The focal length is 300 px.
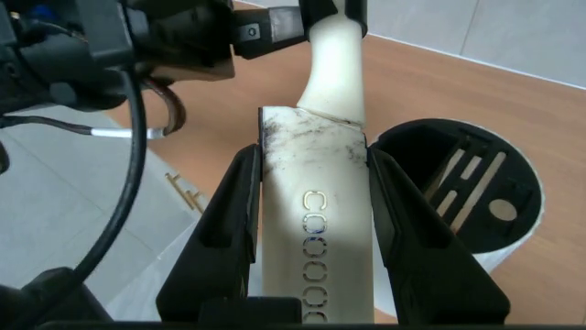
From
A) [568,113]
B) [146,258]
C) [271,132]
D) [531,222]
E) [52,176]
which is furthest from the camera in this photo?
[146,258]

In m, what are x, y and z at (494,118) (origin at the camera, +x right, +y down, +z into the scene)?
(0.366, -0.082, 0.538)

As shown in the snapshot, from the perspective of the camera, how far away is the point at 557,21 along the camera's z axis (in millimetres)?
528

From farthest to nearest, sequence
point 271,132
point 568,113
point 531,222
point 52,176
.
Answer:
point 52,176 → point 568,113 → point 531,222 → point 271,132

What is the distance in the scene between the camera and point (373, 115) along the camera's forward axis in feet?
1.937

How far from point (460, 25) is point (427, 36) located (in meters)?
0.075

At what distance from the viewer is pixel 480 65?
64.5 cm

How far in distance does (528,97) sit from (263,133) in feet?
2.053

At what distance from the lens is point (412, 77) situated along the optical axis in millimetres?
653

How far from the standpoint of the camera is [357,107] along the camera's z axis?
16.0 cm

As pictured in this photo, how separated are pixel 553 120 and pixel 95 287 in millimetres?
1458

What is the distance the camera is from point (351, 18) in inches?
7.02

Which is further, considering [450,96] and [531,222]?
[450,96]

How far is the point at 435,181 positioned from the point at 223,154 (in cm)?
43.2

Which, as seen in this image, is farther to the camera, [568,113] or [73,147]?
[73,147]

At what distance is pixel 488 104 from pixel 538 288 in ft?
1.118

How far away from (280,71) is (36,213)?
82.5cm

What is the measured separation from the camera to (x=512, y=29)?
1.894 ft

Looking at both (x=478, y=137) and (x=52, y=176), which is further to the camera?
(x=52, y=176)

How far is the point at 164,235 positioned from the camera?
127.7 cm

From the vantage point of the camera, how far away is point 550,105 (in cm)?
53.7

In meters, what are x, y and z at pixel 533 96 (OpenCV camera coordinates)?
(0.454, -0.127, 0.559)

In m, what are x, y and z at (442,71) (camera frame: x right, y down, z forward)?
(0.328, -0.203, 0.650)
